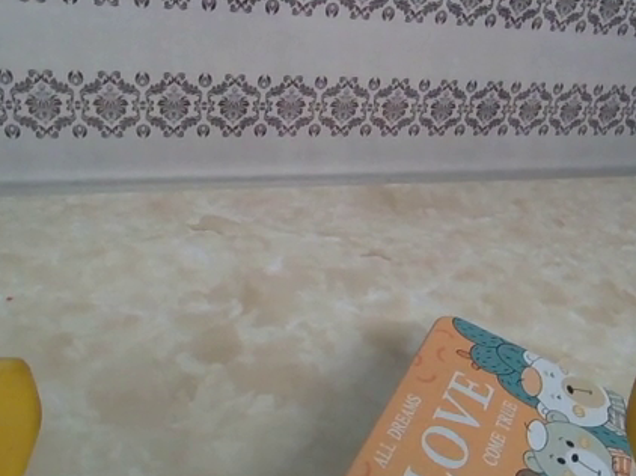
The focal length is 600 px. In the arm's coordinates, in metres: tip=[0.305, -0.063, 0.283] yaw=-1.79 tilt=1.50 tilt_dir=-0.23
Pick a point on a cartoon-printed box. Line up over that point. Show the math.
Cartoon-printed box: at (490, 443)
Spot straight below the gripper: below the picture
Gap right in the picture ~ 0.118 m
Gap up in the picture ~ 0.140 m
Picture right, in the arm's axes = (cos(yaw), sin(yaw)) = (cos(-1.79), sin(-1.79)) = (-0.217, -0.976)
Picture up, in the arm's axes = (-sin(yaw), cos(yaw)) = (0.976, -0.217)
Move = gap right * picture right + gap up * picture up = 0.118 * (-0.217, -0.976) + 0.140 * (0.976, -0.217) = (0.111, -0.146) m
Target = tip + move = (0.305, -0.063) + (0.111, -0.146) = (0.416, -0.209) m
Distance to move = sqrt(0.111**2 + (-0.146)**2) = 0.183 m
Lined up before moving (within 0.02 m)? 0.183 >= 0.02, so no
